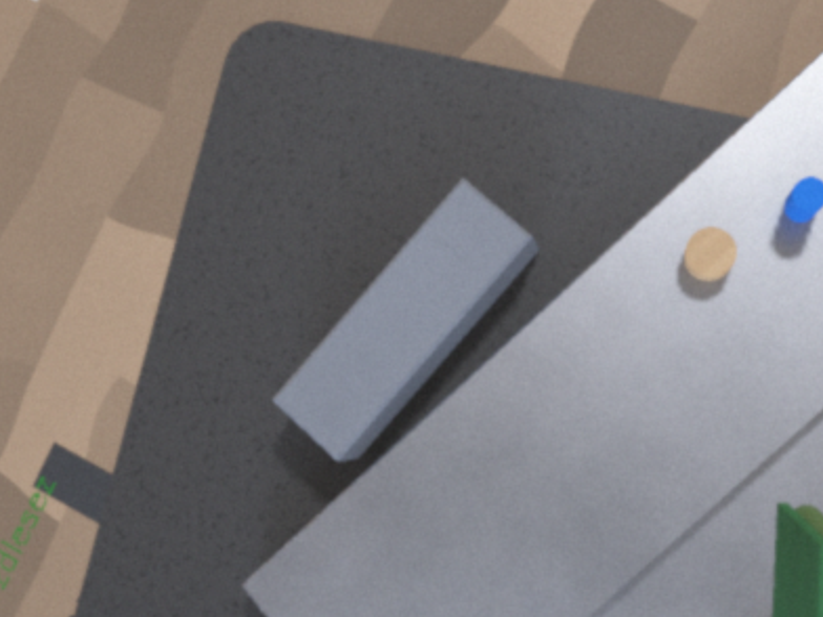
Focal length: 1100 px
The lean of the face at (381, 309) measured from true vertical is 90°.
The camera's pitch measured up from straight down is 13°.
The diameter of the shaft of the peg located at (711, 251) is 0.4 inches.
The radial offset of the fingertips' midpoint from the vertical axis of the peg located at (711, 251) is 2.9 inches.
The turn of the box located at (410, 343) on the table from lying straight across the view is 48°.
